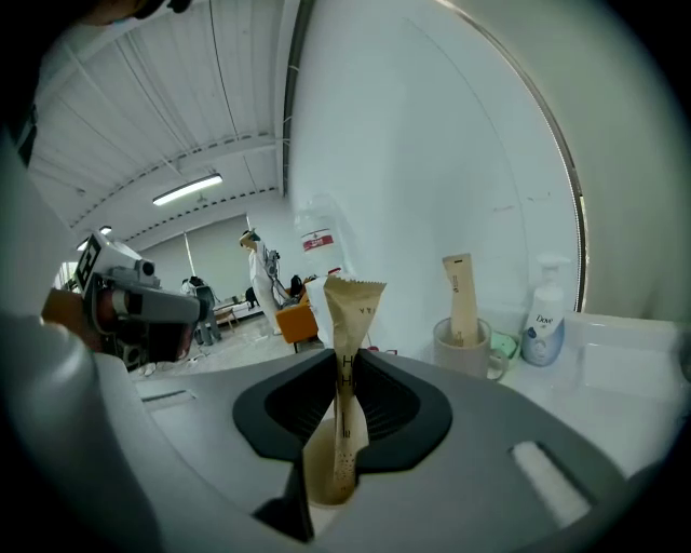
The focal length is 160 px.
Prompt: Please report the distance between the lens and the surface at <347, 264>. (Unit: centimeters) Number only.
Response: 110.0

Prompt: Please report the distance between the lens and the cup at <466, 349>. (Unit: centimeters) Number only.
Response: 16.3

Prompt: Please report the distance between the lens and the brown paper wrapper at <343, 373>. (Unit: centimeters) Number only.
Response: 9.6

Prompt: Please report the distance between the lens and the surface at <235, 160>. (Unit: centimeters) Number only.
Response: 208.9

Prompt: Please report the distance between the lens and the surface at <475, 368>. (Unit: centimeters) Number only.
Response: 16.1

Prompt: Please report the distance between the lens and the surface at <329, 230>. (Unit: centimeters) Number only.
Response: 103.3

